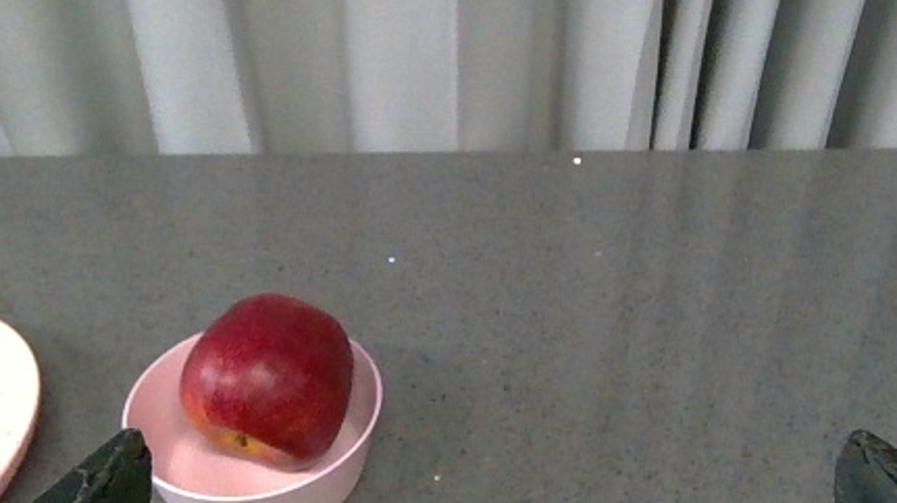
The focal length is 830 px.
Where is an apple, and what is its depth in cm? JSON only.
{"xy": [265, 381], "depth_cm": 36.6}
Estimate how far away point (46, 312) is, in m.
0.538
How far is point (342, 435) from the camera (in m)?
0.415
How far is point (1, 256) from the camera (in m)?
0.598
